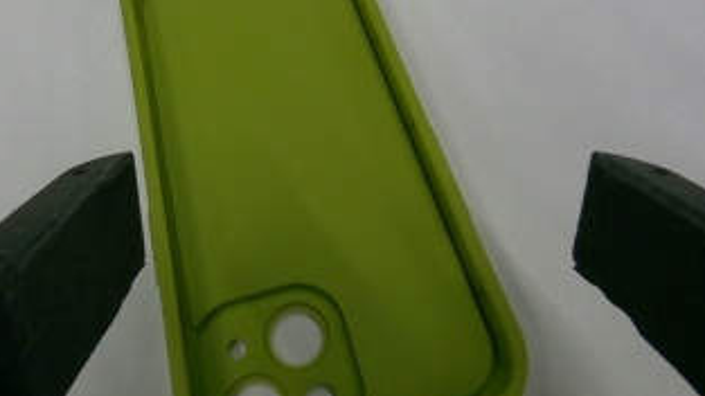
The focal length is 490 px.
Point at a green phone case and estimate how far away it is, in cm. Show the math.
Position in the image: (311, 210)
Opposite edges: (150, 202), (444, 160)
Apparent size = sqrt((444 - 150)^2 + (202 - 160)^2) = 297 px
True size: about 7.9 cm
Distance = focal length * true size / apparent size = 490 * 7.9 / 297 = 13.0 cm
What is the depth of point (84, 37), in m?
0.159
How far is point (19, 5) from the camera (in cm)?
16.5
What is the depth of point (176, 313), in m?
0.114
